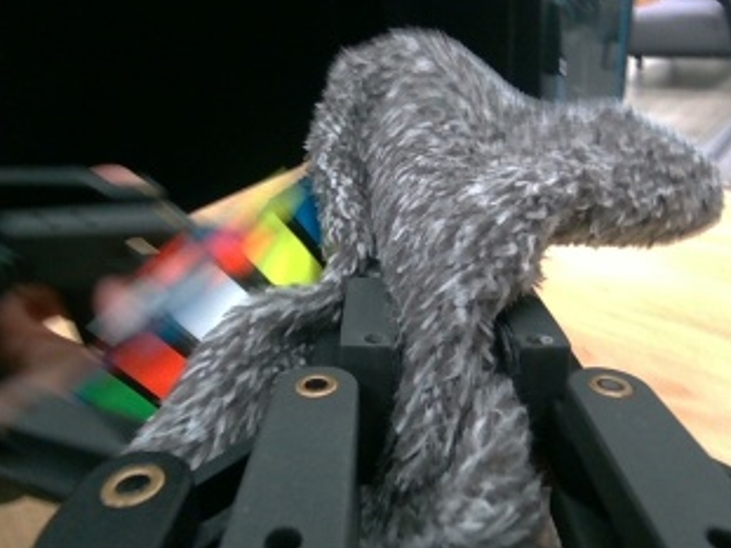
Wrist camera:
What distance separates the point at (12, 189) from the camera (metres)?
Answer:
Close to 0.155 metres.
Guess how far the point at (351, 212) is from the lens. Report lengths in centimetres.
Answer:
Estimated at 10.0 centimetres.
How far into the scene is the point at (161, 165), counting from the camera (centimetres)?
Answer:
The camera is 99.5 centimetres from the point at (161, 165).
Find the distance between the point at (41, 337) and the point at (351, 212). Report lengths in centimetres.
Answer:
Best guess: 13.3 centimetres.
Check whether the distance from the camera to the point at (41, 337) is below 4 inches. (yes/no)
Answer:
No.
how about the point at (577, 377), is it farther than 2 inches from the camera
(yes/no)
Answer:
Yes.
